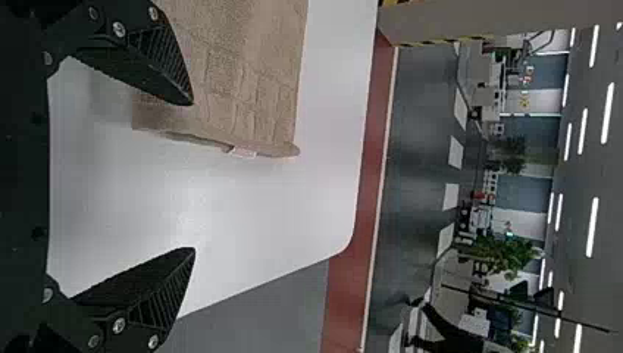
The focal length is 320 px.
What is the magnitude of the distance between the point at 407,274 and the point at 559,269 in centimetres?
781.9

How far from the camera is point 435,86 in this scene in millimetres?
4573

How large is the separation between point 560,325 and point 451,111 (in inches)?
267.56

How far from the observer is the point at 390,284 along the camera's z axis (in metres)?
3.69

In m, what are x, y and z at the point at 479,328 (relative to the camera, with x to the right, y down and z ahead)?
(5.258, 4.936, 10.173)

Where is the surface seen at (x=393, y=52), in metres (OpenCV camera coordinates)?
(0.705, -1.128, 2.920)

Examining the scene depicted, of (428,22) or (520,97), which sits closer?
(428,22)

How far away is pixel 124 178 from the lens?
0.20m

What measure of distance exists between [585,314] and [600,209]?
6.924 ft

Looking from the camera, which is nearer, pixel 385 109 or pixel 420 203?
pixel 385 109

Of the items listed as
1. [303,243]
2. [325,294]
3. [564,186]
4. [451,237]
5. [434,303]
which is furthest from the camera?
[564,186]

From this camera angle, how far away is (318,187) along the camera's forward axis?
1.304 ft

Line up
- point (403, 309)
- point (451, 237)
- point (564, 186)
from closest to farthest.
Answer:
point (403, 309) → point (451, 237) → point (564, 186)

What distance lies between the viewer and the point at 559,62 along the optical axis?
1202.4 cm

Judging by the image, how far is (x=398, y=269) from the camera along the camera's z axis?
3.95 m

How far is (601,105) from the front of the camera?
7.32 meters

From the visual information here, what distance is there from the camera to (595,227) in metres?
6.46

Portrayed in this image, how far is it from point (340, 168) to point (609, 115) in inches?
338.41

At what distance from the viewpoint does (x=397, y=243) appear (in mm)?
3760

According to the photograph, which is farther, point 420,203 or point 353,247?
point 420,203

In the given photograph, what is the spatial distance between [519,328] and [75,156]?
15.09 meters

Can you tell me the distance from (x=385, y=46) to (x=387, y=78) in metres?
0.28

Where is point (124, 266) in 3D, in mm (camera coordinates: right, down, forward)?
(-126, 60, 207)
